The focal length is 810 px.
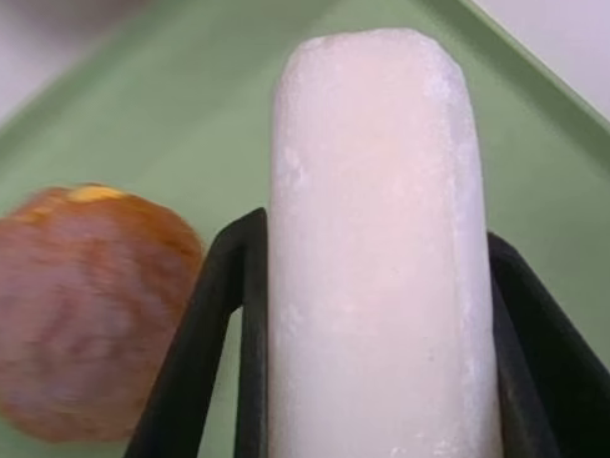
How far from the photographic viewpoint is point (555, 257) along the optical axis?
0.247m

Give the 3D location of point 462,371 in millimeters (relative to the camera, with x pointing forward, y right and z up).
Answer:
(92, 18, -16)

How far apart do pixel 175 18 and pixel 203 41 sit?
0.013 metres

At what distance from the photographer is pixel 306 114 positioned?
107 mm

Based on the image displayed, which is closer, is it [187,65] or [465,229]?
[465,229]

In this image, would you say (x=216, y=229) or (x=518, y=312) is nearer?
(x=518, y=312)

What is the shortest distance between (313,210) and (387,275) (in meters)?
0.013

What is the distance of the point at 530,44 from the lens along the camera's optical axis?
10.64 inches

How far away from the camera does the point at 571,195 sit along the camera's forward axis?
25.2cm

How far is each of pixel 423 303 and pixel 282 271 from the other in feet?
0.060

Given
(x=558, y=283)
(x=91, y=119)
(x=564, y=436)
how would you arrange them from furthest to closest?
(x=91, y=119), (x=558, y=283), (x=564, y=436)

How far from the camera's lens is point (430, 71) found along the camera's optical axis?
109 mm

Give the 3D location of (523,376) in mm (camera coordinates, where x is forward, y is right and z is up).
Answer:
(93, 25, -17)

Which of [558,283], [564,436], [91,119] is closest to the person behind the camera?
[564,436]

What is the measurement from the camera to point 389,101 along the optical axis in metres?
0.107

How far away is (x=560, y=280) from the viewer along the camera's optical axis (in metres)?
0.245

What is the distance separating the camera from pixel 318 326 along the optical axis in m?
0.095

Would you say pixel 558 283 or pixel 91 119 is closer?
pixel 558 283

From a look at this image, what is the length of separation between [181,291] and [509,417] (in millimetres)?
131

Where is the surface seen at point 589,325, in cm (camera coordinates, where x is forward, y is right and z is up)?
(24.1, 8.6, -2.9)

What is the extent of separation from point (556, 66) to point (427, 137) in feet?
0.592

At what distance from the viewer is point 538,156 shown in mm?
257
